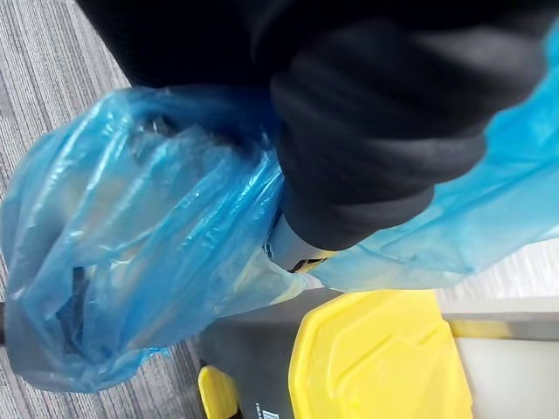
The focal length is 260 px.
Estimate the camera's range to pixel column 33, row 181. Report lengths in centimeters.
9.5 centimeters

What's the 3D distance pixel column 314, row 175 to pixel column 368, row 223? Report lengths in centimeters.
2.4 centimeters

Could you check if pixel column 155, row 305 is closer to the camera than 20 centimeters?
yes

